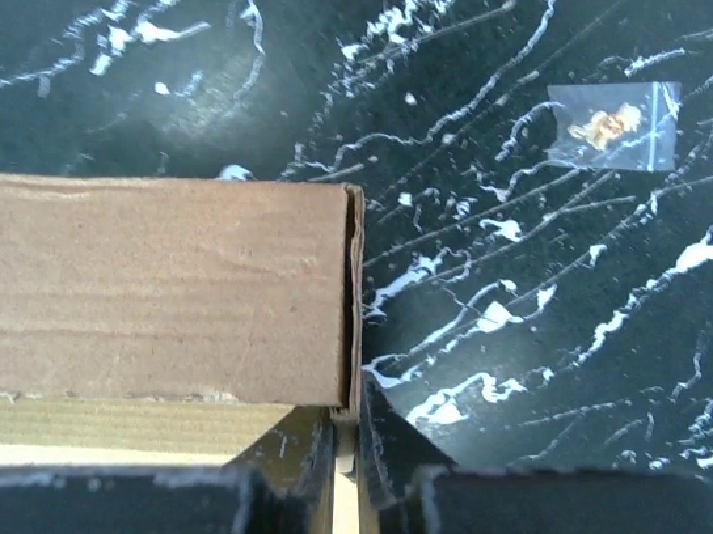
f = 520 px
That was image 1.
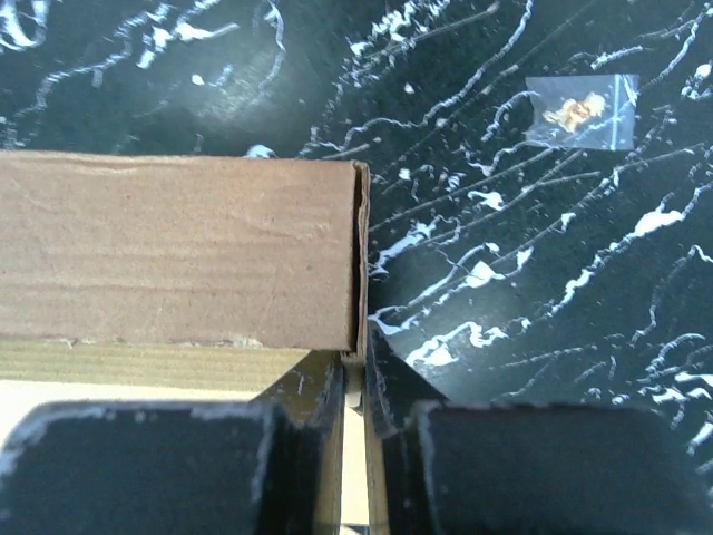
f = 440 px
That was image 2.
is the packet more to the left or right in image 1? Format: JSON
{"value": "right"}

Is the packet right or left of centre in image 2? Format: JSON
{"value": "right"}

